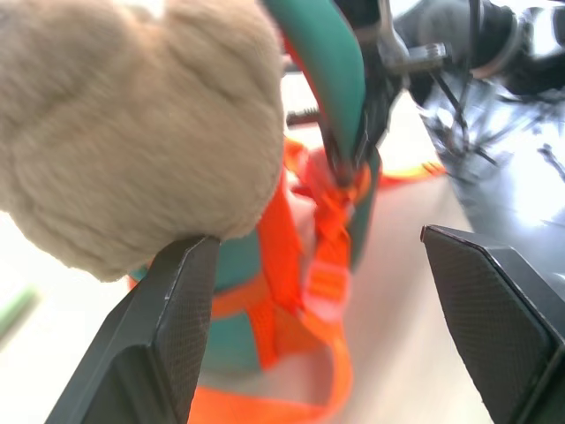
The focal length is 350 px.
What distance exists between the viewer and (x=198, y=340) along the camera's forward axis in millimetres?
78

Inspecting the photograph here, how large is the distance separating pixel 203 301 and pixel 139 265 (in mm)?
25

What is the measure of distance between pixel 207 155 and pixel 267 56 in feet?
0.10

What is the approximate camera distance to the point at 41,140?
0.07m

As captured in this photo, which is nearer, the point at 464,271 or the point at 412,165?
the point at 464,271

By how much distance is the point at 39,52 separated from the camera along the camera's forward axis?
0.07 m

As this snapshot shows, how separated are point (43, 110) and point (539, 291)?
4.16 inches

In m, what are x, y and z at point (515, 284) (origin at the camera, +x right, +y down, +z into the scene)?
(0.044, 0.014, 0.065)

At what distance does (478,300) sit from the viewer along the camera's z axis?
0.243 feet

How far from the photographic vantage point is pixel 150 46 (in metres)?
0.08

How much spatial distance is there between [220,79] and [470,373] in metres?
0.09

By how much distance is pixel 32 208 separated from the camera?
8.1cm

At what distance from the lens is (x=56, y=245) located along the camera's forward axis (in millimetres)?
86

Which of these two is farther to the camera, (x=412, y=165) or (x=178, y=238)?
(x=412, y=165)

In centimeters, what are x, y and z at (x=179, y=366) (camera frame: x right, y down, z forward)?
(-2.0, 2.9, 6.6)

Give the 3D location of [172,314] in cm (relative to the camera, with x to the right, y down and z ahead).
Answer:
(-2.0, 1.9, 6.4)

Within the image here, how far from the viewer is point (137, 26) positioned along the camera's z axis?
77 millimetres

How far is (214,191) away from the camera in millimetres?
89
